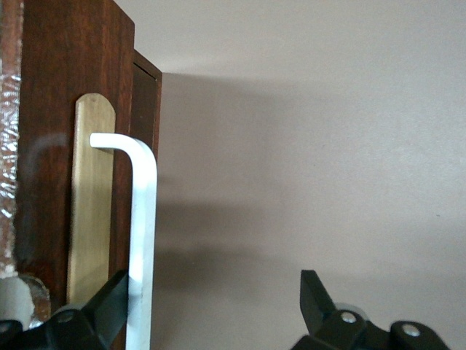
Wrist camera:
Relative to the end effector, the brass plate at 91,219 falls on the left.
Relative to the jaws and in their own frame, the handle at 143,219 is 0.034m left, 0.045m up and 0.025m back.
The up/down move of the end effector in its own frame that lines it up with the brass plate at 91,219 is 0.043m up.
